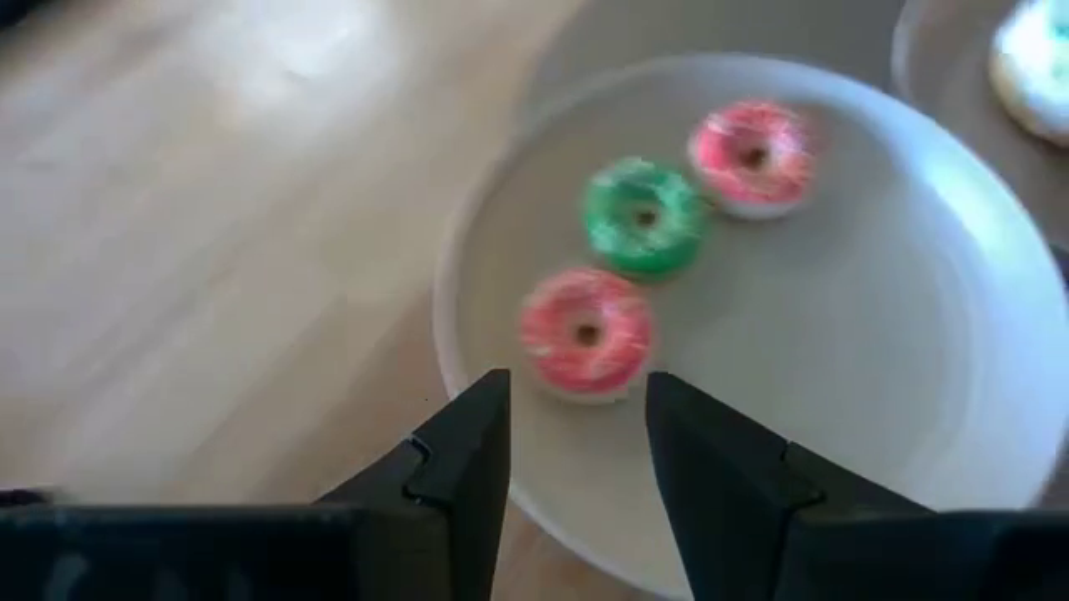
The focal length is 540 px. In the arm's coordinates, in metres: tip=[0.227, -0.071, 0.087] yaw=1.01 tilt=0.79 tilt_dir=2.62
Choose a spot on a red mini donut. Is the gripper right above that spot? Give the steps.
Red mini donut: at (587, 331)
Going straight down, the gripper lands at: (579, 464)
Offset right in the picture ≈ 0.004 m
Offset up in the picture ≈ 0.048 m
Picture right, in the arm's axes = (cos(yaw), sin(yaw)) = (cos(1.01), sin(1.01)) = (0.532, 0.847)
Picture up, in the arm's axes = (-sin(yaw), cos(yaw)) = (-0.847, 0.532)
Move = offset right * picture right + offset up * picture up = 0.004 * (0.532, 0.847) + 0.048 * (-0.847, 0.532) = (-0.039, 0.029) m
Target = tip + move = (0.227, -0.071) + (-0.039, 0.029) = (0.188, -0.042) m
Distance to move = sqrt((-0.039)^2 + 0.029^2) = 0.049 m
Lined up (within 0.02 m)? 0.049 >= 0.02, so no
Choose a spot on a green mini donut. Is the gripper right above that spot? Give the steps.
Green mini donut: at (642, 216)
Going straight down, the gripper lands at: (579, 464)
Offset right in the picture ≈ 0.027 m
Offset up in the picture ≈ 0.094 m
Picture right, in the arm's axes = (cos(yaw), sin(yaw)) = (cos(1.01), sin(1.01)) = (0.532, 0.847)
Picture up, in the arm's axes = (-sin(yaw), cos(yaw)) = (-0.847, 0.532)
Move = offset right * picture right + offset up * picture up = 0.027 * (0.532, 0.847) + 0.094 * (-0.847, 0.532) = (-0.065, 0.073) m
Target = tip + move = (0.227, -0.071) + (-0.065, 0.073) = (0.162, 0.002) m
Distance to move = sqrt((-0.065)^2 + 0.073^2) = 0.098 m
Lined up (within 0.02 m)? 0.098 >= 0.02, so no
